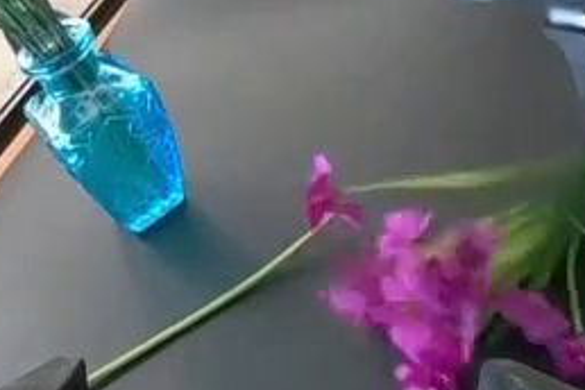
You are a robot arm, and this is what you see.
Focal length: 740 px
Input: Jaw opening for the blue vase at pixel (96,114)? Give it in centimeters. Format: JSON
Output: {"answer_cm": 6.8}
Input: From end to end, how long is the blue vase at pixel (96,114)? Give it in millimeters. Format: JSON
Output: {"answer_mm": 125}
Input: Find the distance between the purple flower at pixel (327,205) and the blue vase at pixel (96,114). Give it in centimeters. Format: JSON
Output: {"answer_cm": 14.5}
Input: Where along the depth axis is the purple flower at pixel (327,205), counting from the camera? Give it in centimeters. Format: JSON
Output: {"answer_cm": 43.7}
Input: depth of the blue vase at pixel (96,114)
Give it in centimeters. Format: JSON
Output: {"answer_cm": 42.4}
